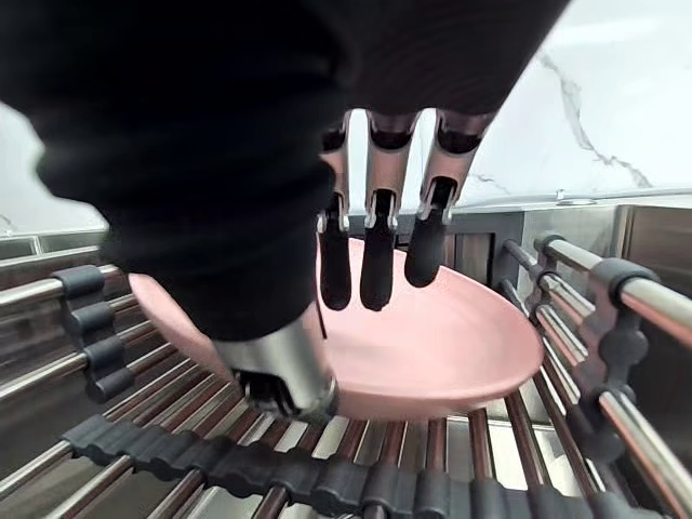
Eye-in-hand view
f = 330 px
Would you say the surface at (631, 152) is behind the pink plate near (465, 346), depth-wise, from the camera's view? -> yes
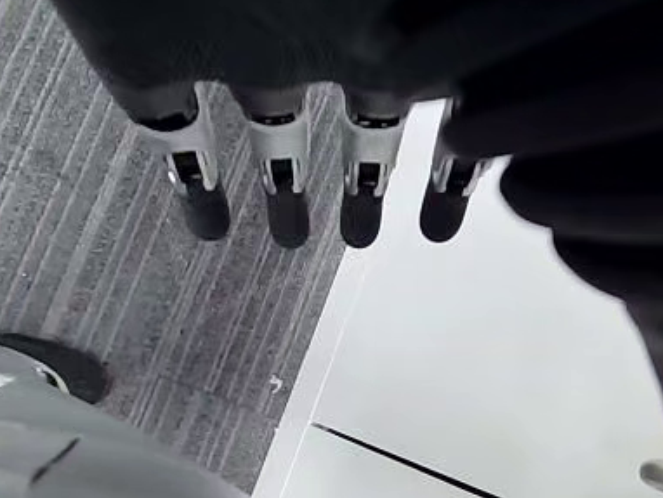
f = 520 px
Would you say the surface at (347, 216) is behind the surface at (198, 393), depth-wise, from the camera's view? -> no
